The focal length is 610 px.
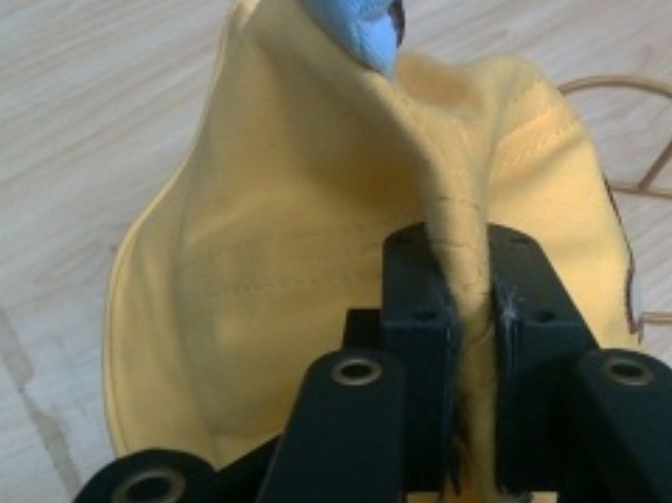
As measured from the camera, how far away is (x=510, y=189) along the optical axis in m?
0.140

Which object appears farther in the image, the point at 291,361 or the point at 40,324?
the point at 40,324

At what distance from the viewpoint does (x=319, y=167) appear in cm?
13.6

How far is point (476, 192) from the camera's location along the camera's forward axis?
96mm

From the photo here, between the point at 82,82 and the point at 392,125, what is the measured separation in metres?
0.323

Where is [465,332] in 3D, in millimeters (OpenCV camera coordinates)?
(19, 12, 88)

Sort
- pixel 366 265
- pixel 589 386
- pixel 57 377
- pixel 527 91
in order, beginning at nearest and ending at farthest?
pixel 589 386 → pixel 366 265 → pixel 527 91 → pixel 57 377

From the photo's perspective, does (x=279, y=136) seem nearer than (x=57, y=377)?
Yes

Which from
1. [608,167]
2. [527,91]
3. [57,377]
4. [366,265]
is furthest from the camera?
[608,167]

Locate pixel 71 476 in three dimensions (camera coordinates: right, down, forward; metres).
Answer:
(-0.116, 0.100, 0.282)

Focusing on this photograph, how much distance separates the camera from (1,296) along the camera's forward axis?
0.319 metres

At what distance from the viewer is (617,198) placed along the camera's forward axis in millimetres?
333

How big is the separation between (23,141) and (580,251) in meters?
0.323

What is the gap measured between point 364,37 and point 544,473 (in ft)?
0.231

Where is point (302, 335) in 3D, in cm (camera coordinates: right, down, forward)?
(-0.7, 1.8, 13.5)

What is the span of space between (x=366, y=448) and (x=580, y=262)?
0.092m

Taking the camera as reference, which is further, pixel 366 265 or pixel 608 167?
pixel 608 167

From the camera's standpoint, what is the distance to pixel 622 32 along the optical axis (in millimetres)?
383

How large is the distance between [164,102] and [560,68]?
241 millimetres

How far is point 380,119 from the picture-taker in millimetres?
103

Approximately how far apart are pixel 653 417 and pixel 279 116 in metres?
0.104

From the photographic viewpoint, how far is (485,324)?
0.289 feet

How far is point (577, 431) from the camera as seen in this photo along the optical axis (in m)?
0.072
